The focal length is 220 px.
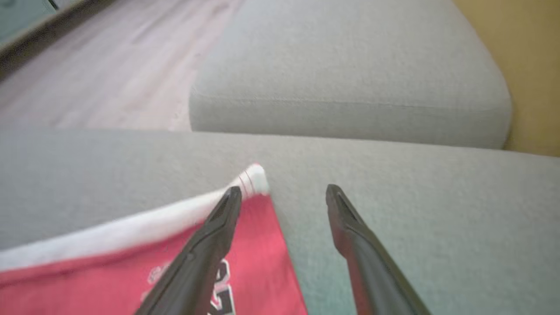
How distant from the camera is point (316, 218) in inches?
6.78

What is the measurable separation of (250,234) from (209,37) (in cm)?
143.6

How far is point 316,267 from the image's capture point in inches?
5.88

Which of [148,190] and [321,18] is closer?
[148,190]

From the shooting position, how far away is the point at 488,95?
0.299 m

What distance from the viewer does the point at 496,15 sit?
0.374m

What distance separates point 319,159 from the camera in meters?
0.215

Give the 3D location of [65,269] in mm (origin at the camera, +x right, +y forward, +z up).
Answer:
(-165, 157, -73)

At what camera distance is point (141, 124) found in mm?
878

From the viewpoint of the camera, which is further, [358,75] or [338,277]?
[358,75]

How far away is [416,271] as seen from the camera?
0.471 feet

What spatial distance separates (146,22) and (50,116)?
97.8 cm

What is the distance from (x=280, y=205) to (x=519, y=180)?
21.8cm

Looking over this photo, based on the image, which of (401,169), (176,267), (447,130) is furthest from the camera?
(447,130)

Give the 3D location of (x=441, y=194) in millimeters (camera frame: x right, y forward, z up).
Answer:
(136, 179, -17)

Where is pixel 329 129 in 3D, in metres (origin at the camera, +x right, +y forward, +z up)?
(0.079, 0.348, 0.074)

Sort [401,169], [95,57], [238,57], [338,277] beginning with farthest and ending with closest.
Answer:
[95,57], [238,57], [401,169], [338,277]

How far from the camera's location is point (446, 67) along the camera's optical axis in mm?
315

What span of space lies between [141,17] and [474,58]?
2.141 meters

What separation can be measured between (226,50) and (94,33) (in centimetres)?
194.3

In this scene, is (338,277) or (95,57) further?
(95,57)

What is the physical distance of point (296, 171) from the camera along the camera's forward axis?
0.206 metres

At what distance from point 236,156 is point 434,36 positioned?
15.64 inches
